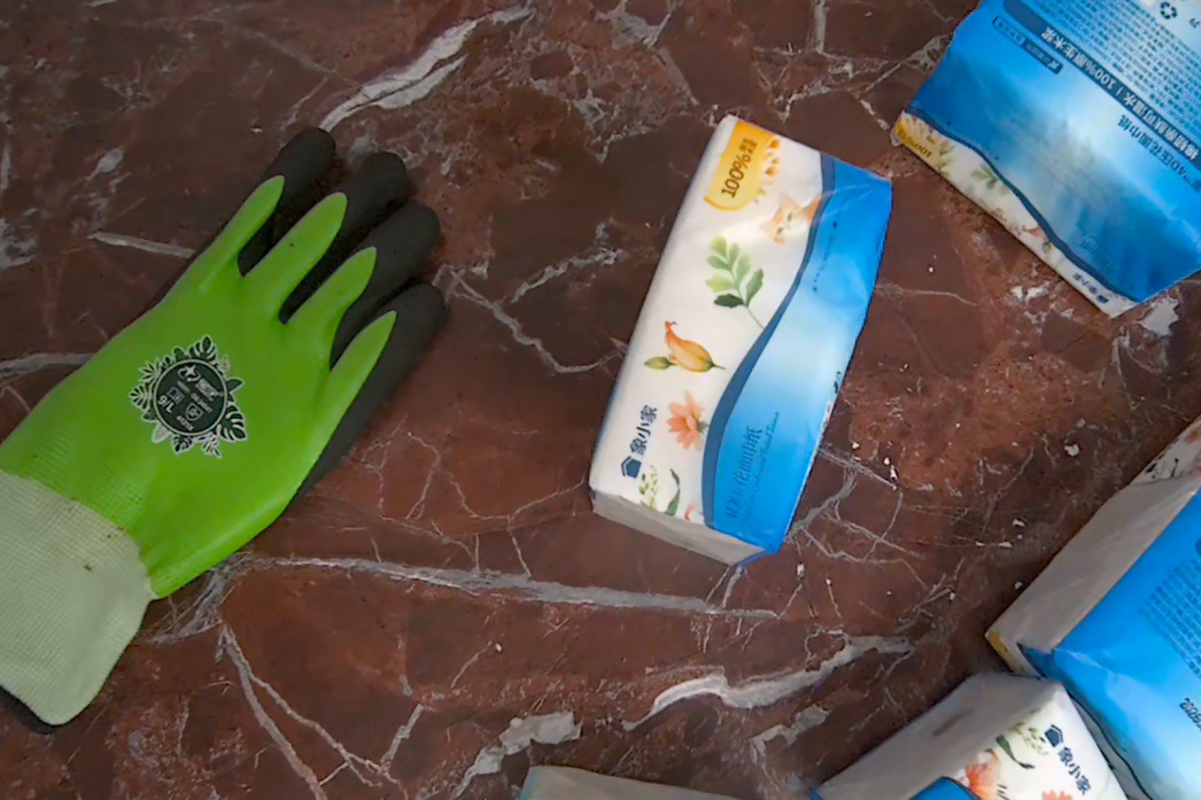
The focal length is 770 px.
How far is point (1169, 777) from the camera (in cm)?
26.6
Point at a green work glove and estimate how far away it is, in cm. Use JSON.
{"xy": [198, 400], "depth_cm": 30.8}
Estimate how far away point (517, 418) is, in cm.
33.6
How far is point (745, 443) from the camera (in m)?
0.25
